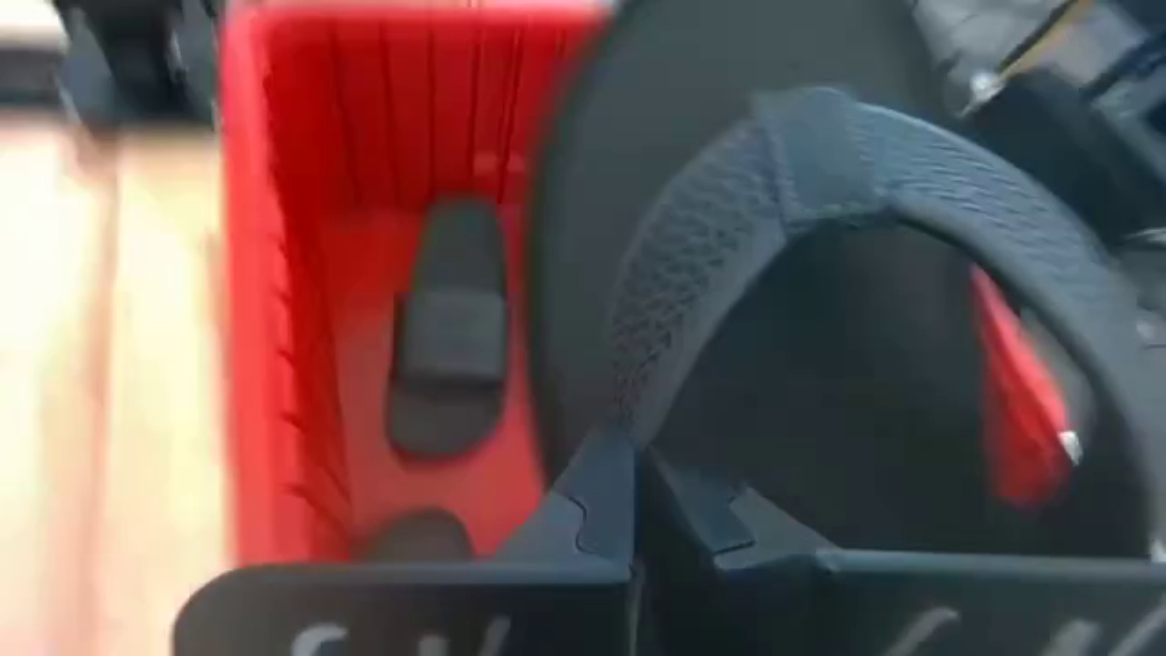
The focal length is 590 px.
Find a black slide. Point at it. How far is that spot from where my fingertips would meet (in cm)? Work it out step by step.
Where the fingertips would meet: at (636, 431), depth ≈ 10.9 cm
Black slide: at (447, 389), depth ≈ 44.9 cm
Forward = object depth - fingertip depth = 44.9 - 10.9 = 34.0 cm
Right of the fingertips ≈ -11.1 cm
Down from the fingertips ≈ 2.6 cm
Straight-line distance = √(forward² + right² + down²) = √(34.0² + (-11.1)² + 2.6²) = 35.9 cm
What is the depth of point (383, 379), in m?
0.46
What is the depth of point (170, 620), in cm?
36.6
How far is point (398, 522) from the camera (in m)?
0.41
